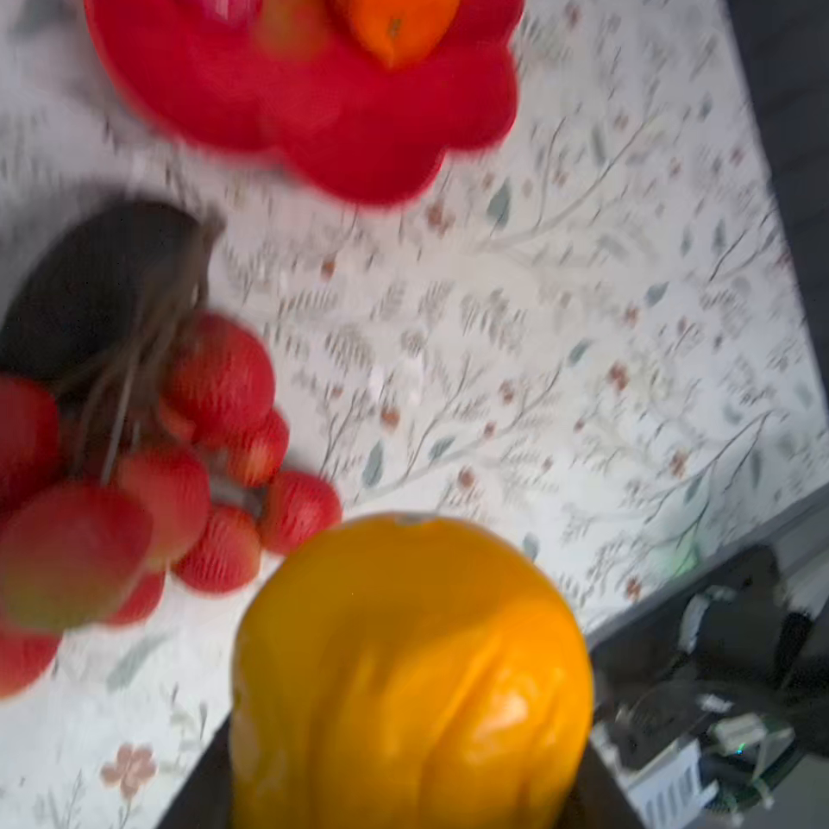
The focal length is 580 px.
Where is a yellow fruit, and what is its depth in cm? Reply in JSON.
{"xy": [407, 709], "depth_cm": 6.0}
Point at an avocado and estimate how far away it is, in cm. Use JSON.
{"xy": [94, 288], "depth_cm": 20.5}
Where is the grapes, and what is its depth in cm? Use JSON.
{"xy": [66, 495], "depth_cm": 16.0}
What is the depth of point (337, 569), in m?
0.070
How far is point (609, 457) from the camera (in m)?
0.382
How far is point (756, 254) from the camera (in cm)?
49.8
